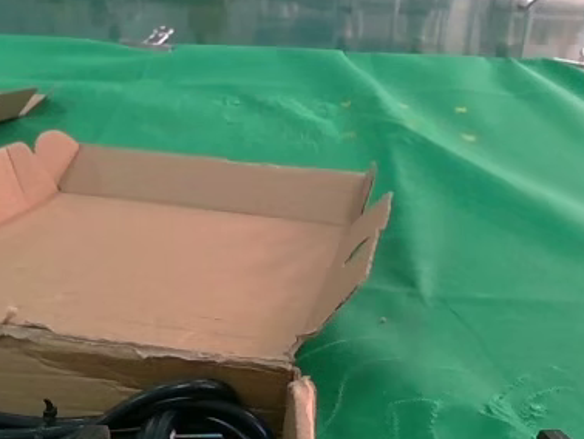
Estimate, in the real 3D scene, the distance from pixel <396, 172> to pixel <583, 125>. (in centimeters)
19.3 centimeters
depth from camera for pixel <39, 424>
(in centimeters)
26.8 centimeters
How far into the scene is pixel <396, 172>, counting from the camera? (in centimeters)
47.5 centimeters
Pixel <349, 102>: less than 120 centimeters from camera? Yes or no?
yes
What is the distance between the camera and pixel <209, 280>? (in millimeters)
342 millimeters
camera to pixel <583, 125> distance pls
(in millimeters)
532 millimeters
